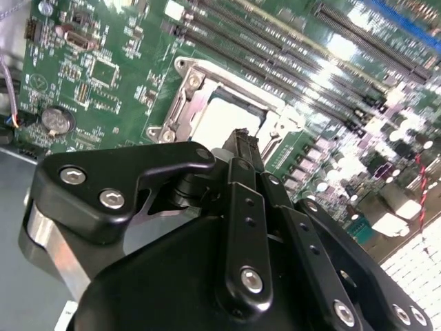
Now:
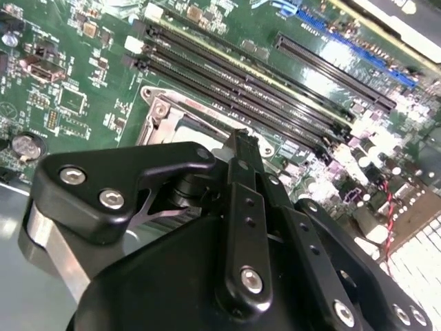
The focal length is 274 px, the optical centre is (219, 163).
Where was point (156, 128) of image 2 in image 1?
[188, 101]
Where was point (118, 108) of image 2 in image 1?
[151, 80]
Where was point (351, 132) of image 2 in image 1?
[386, 103]
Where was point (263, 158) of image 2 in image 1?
[293, 133]
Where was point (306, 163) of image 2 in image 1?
[336, 138]
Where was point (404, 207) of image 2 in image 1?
[434, 183]
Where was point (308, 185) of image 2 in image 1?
[338, 161]
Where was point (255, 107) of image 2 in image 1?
[289, 78]
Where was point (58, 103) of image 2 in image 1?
[89, 75]
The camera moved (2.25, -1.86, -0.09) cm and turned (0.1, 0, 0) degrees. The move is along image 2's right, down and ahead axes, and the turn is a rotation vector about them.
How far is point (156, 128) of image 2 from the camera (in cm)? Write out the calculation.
In image 1: (188, 101)
Lens distortion: small
With the camera's turn undone = (188, 101) rotated by (-0.1, 0, 0) degrees = (188, 102)
Parallax in x = 188 − 156 = 32 px
Pixels from centre = 188 − 219 = -31 px
Depth = (focal length × move right − pixels from centre × move ahead) ÷ parallax = (274 × 2.25 − (-31) × (-0.09)) ÷ 32 = (616.5 − 2.79) ÷ 32 = 613.71 ÷ 32 = 19.2 cm
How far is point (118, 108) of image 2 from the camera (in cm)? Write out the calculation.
In image 1: (151, 80)
Lens distortion: small
With the camera's turn undone = (151, 80) rotated by (-0.1, 0, 0) degrees = (151, 81)
Parallax in x = 151 − 118 = 33 px
Pixels from centre = 151 − 219 = -68 px
Depth = (focal length × move right − pixels from centre × move ahead) ÷ parallax = (274 × 2.25 − (-68) × (-0.09)) ÷ 33 = (616.5 − 6.12) ÷ 33 = 610.38 ÷ 33 = 18.5 cm
